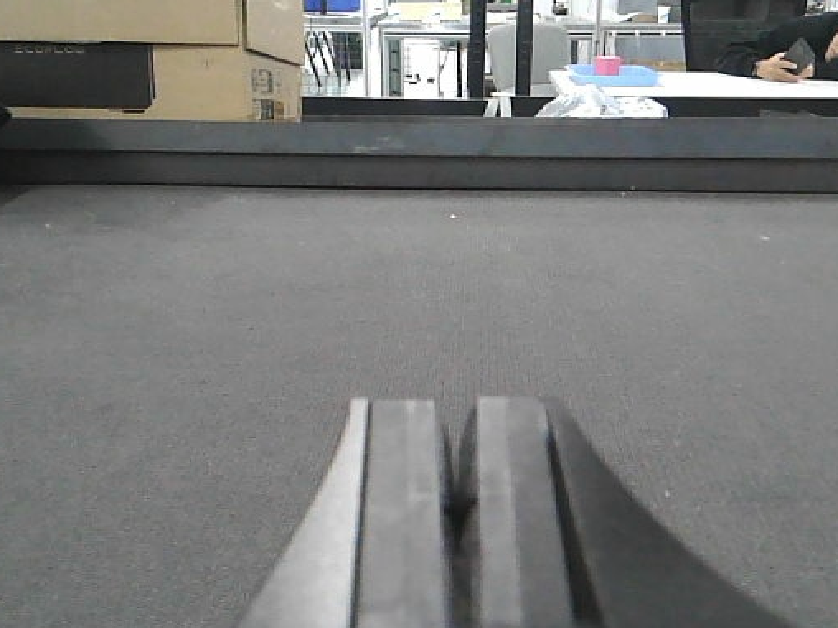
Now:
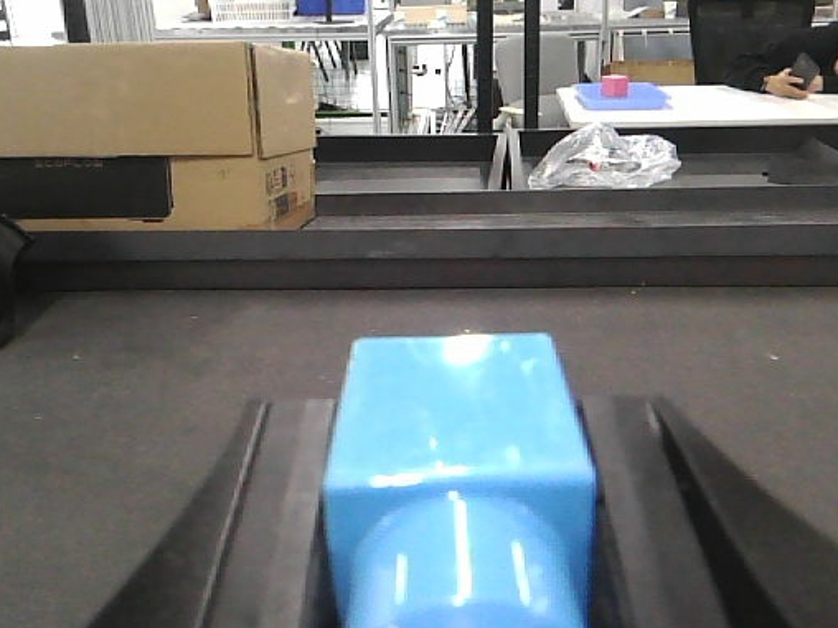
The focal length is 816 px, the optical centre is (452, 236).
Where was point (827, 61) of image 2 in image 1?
[818, 48]
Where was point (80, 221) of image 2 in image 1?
[58, 111]
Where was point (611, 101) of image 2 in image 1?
[602, 77]
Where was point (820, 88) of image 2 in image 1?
[811, 74]
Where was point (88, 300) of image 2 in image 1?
[63, 190]
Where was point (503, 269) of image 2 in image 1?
[491, 169]
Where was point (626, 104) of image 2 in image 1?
[617, 81]
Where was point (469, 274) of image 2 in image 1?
[456, 174]
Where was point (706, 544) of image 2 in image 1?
on the gripper
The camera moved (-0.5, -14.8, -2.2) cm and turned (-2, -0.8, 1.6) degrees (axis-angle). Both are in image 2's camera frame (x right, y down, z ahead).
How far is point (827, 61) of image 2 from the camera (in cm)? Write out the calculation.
Match in image 1: (818, 48)
Lens distortion: small
Without the rotation = (818, 48) rotated by (2, 0.8, -1.6) degrees = (829, 6)
Shift in y = 6 − 61 = -55 px
Pixels from centre = 6 − 236 = -230 px
Depth = (focal length × move down − pixels from centre × move ahead) / shift = (816 × (-14.8) − (-230) × (-2.2)) / (-55) = (-12076.8 − 506) / (-55) = -12582.8 / (-55) = 228.8 cm
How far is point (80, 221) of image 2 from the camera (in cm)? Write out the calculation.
Match in image 1: (58, 111)
Lens distortion: small
Without the rotation = (58, 111) rotated by (2, 0.8, -1.6) degrees = (66, 94)
Shift in y = 94 − 221 = -127 px
Pixels from centre = 94 − 236 = -142 px
Depth = (focal length × move down − pixels from centre × move ahead) / shift = (816 × (-14.8) − (-142) × (-2.2)) / (-127) = (-12076.8 − 312.4) / (-127) = -12389.2 / (-127) = 97.6 cm
